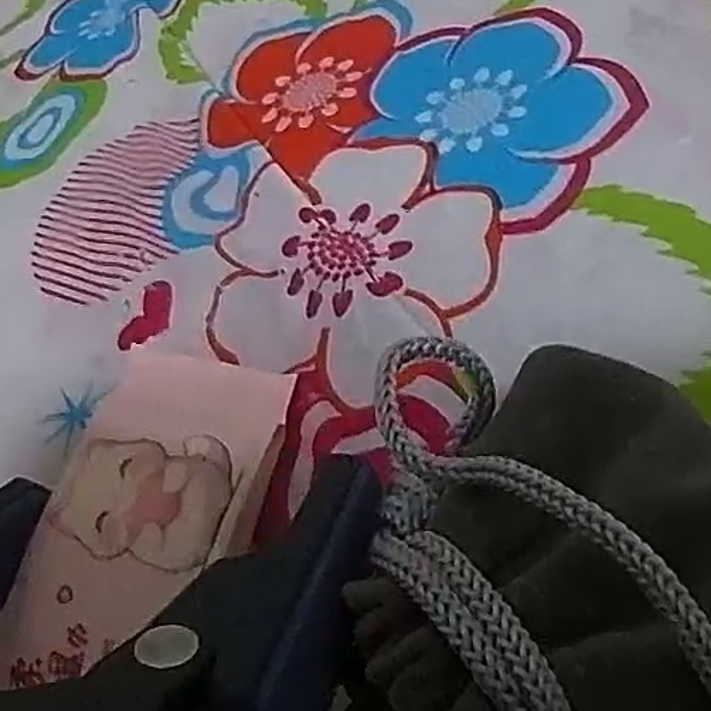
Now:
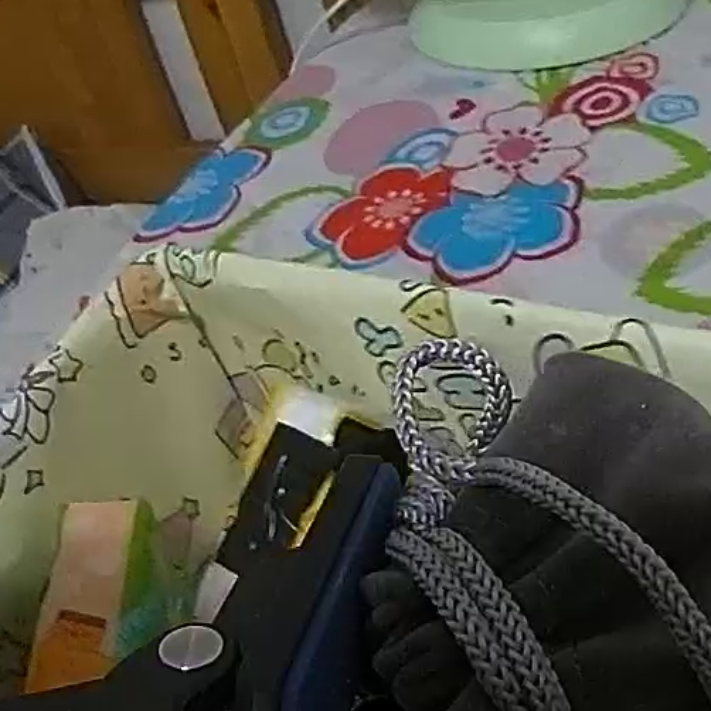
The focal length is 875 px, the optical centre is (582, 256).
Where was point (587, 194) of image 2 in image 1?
out of view
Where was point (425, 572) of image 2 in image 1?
on the gripper
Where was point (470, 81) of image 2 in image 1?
out of view
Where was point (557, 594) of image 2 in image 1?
on the gripper
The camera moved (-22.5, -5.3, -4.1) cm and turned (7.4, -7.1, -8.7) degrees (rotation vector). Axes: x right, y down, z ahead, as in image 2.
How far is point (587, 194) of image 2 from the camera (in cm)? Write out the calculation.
Same point in image 1: out of view, so can't triangulate
Depth by eye ~ 37.4 cm
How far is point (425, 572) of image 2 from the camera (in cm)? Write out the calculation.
Same point in image 1: it moves with the camera, so can't triangulate
Depth by eye ~ 9.1 cm
